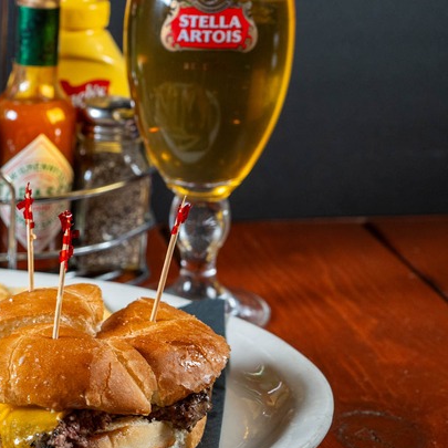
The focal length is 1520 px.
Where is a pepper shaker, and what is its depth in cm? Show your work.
Location: (120, 205)
Opposite edges: (108, 96), (115, 275)
Span in the image = sqrt((115 - 108)^2 + (275 - 96)^2) = 179 px
Real span ≈ 10.2 cm
Depth = focal length * real span / span in the image = 1520 * 10.2 / 179 = 86.6 cm
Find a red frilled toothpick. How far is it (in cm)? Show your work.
Location: (63, 263)
Opposite edges: (54, 337), (69, 211)
Span in the image = sqrt((69 - 54)^2 + (337 - 211)^2) = 127 px
Real span ≈ 5.0 cm
Depth = focal length * real span / span in the image = 1520 * 5.0 / 127 = 59.8 cm
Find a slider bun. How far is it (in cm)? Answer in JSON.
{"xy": [65, 372], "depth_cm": 59.3}
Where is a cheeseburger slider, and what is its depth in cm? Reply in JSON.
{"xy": [4, 324], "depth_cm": 64.6}
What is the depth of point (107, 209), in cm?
86.7
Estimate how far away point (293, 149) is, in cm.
109.2
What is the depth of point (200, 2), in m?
0.766
